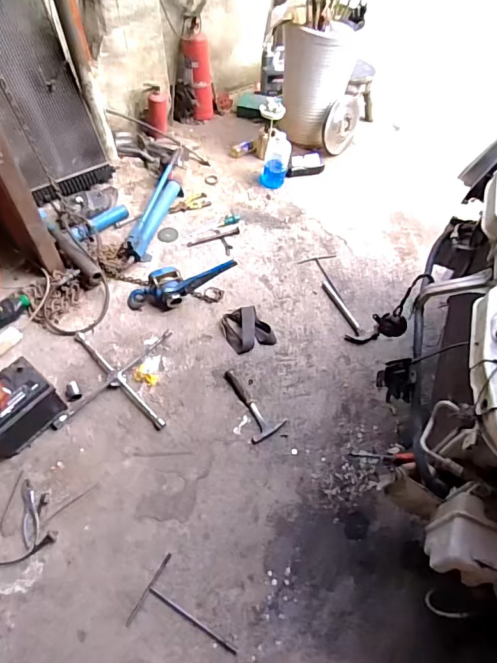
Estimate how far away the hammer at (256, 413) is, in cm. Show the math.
Opposite edges: (224, 373), (283, 427)
Real span across the line of sight: about 28.7 cm
Span in the image = sqrt((283 - 224)^2 + (427 - 373)^2) = 80 px
Focal length: about 450 px
Depth = focal length * real span / span in the image = 450 * 28.7 / 80 = 161.4 cm
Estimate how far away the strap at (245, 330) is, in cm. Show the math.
Opposite edges: (233, 310), (251, 351)
Real span across the line of sight: about 17.5 cm
Span in the image = sqrt((251 - 233)^2 + (351 - 310)^2) = 45 px
Depth = focal length * real span / span in the image = 450 * 17.5 / 45 = 175.0 cm
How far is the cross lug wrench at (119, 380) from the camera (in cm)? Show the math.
Opposite edges: (52, 425), (166, 425)
Real span across the line of sight: about 41.1 cm
Span in the image = 166 - 52 = 114 px
Depth = focal length * real span / span in the image = 450 * 41.1 / 114 = 162.2 cm
